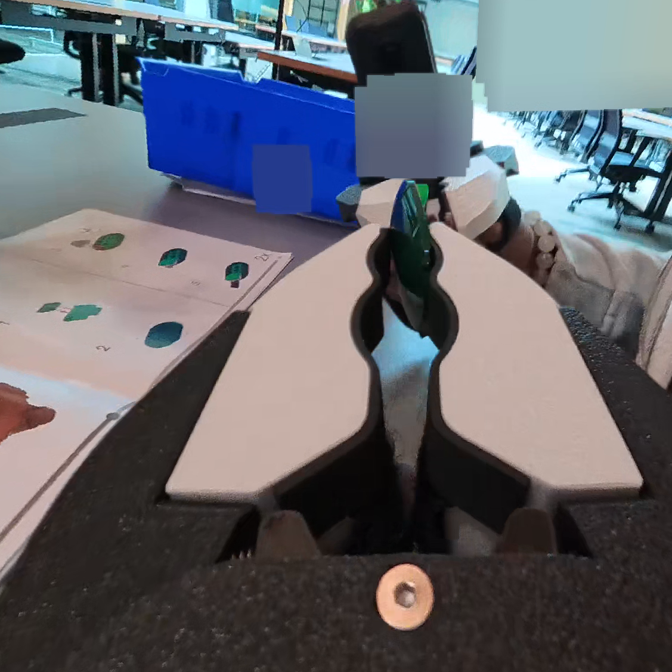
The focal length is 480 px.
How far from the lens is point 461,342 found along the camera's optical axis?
0.282 feet

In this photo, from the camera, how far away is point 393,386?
27.8 centimetres

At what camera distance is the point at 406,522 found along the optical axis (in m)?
0.201

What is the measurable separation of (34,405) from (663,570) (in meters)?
0.229

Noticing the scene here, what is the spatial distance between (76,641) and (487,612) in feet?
0.140

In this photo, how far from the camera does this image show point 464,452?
70 millimetres

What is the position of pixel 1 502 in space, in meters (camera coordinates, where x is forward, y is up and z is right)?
(0.191, -0.053, -0.110)

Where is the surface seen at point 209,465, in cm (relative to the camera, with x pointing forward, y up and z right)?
(7.4, -1.7, -1.7)

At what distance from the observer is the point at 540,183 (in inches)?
160.29

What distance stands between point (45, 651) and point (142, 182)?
1.660ft

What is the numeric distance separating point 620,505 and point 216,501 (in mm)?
52

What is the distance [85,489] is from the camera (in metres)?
0.074

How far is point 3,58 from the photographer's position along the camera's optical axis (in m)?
2.470

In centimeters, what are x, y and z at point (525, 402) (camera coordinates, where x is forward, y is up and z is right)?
(7.5, -1.0, 3.0)

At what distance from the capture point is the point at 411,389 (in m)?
0.277

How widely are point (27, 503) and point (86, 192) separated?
341 mm

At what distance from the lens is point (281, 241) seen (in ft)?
1.399
